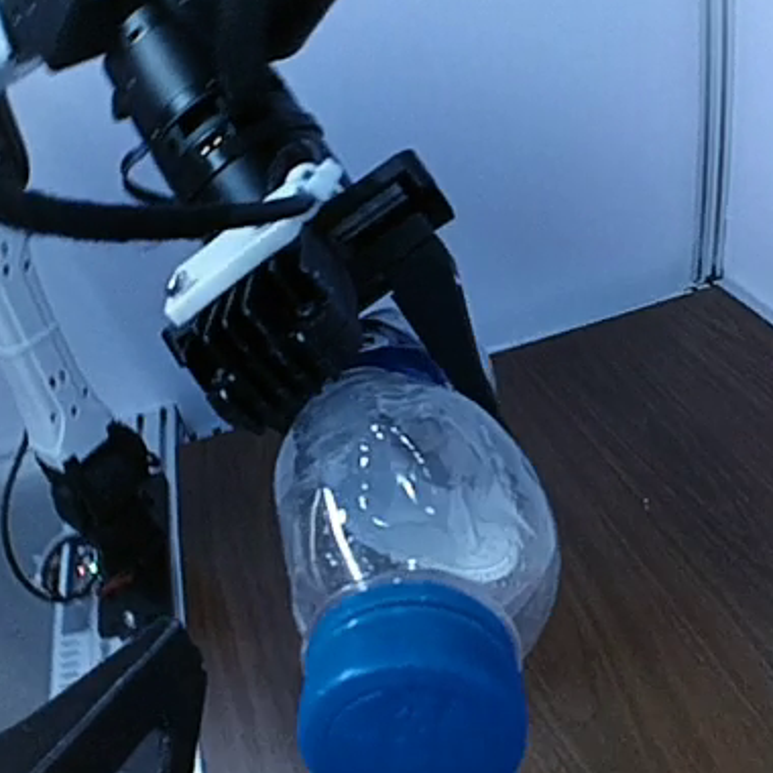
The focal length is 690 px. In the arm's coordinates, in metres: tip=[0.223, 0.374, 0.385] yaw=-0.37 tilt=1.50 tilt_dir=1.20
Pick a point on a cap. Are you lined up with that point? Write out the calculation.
Cap: pixel (415, 694)
Where the gripper would land if it went straight down: (493, 668)
Error right in the image ≈ -0.007 m
Error up in the image ≈ -0.013 m
Image right, in the arm's axes = (cos(yaw), sin(yaw)) = (cos(-0.37), sin(-0.37)) = (0.932, -0.362)
Image up, in the arm's axes = (-sin(yaw), cos(yaw)) = (0.362, 0.932)
Move = error right × image right + error up × image up = -0.007 × (0.932, -0.362) + (-0.013) × (0.362, 0.932) = (-0.011, -0.010) m
Goal = tip + move = (0.223, 0.374) + (-0.011, -0.010) = (0.212, 0.364) m
Length of the move = √((-0.011)² + (-0.010)²) = 0.015 m
Lined up (within 0.02 m)? 0.015 < 0.02, so yes
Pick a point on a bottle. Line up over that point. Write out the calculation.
Bottle: pixel (420, 538)
Where the gripper would land if it went straight down: (493, 668)
Error right in the image ≈ -0.010 m
Error up in the image ≈ 0.020 m
Image right, in the arm's axes = (cos(yaw), sin(yaw)) = (cos(-0.37), sin(-0.37)) = (0.932, -0.362)
Image up, in the arm's axes = (-sin(yaw), cos(yaw)) = (0.362, 0.932)
Move = error right × image right + error up × image up = -0.010 × (0.932, -0.362) + 0.020 × (0.362, 0.932) = (-0.002, 0.022) m
Goal = tip + move = (0.223, 0.374) + (-0.002, 0.022) = (0.221, 0.396) m
Length of the move = √((-0.002)² + 0.022²) = 0.022 m
Lined up before the move (within 0.02 m)? 0.022 ≥ 0.02, so no
